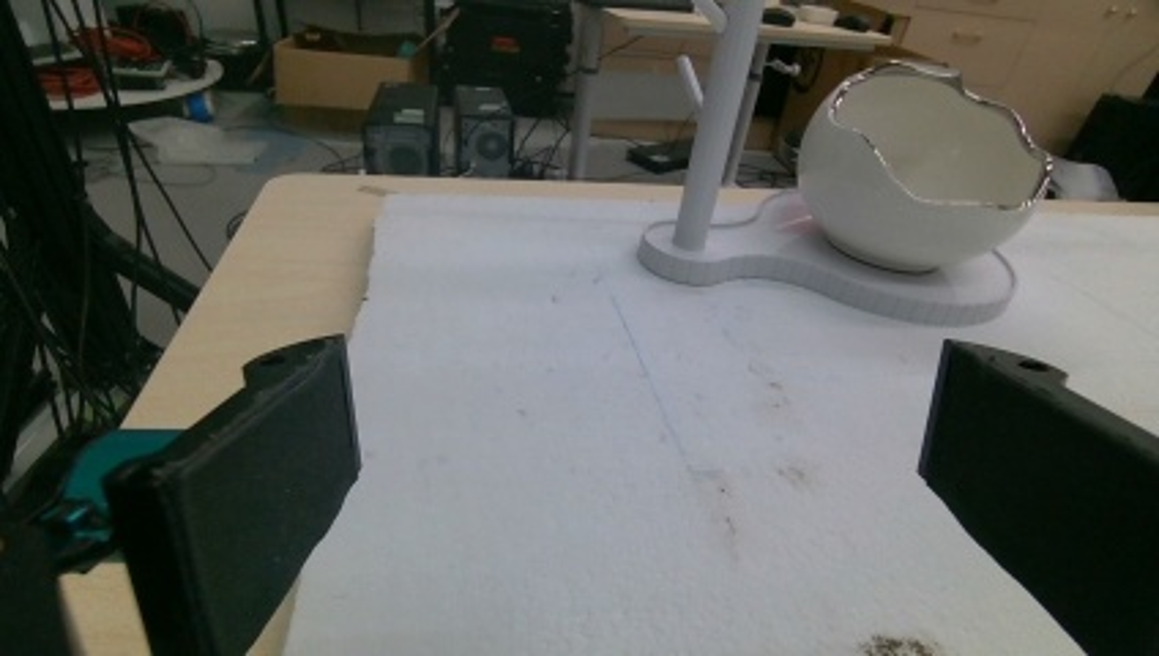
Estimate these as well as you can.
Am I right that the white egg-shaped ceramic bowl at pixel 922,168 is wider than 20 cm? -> No.
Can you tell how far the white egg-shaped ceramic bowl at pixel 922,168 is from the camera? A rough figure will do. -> About 40 cm.
